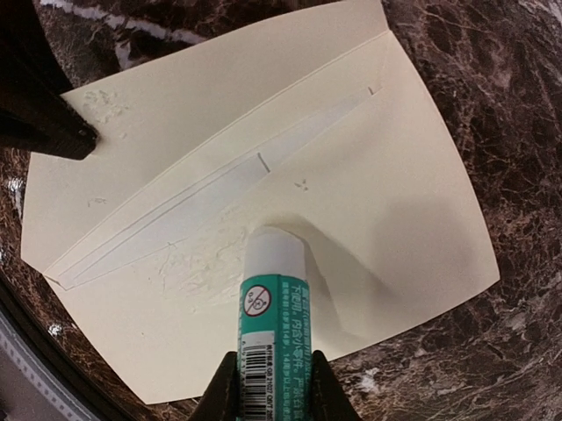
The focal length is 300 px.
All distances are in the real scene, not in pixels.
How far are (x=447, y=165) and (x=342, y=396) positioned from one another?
0.278ft

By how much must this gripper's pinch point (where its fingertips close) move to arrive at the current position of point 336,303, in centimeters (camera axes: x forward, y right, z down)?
(2.4, 2.6, -1.4)

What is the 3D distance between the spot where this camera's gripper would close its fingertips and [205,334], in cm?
5.4

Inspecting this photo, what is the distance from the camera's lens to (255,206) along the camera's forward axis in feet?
0.374

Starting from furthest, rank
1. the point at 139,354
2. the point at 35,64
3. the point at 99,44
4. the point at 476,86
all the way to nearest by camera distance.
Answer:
1. the point at 139,354
2. the point at 99,44
3. the point at 476,86
4. the point at 35,64

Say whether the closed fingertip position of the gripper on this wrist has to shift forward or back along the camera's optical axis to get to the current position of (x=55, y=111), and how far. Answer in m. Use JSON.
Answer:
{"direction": "back", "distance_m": 0.020}

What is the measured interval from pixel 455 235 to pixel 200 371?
141 mm

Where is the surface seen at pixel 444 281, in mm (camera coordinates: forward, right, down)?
(107, 70, 29)

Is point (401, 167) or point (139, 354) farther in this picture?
point (139, 354)

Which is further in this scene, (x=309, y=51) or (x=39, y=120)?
(x=309, y=51)

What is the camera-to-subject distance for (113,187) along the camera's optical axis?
0.123 meters

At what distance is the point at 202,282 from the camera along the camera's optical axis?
12.7 cm

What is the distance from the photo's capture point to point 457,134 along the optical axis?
0.093 metres

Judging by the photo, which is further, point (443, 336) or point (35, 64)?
point (443, 336)

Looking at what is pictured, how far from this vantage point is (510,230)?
9.6cm

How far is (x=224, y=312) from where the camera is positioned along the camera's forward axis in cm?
12.9

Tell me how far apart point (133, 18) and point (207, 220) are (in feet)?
0.316

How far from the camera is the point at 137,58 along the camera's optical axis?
10.9 centimetres

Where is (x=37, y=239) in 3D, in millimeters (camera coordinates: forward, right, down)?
(146, -145, 18)

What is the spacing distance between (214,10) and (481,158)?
0.117 meters

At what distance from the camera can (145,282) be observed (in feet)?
0.440

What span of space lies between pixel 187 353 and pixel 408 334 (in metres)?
0.110

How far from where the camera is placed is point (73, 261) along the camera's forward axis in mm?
143

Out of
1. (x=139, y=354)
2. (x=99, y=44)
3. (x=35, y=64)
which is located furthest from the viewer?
(x=139, y=354)

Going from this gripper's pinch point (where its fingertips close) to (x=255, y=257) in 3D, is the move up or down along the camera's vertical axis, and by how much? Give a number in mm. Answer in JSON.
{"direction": "up", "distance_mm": 37}

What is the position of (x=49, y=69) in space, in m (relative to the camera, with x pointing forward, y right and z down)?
(0.068, -0.069, -0.044)
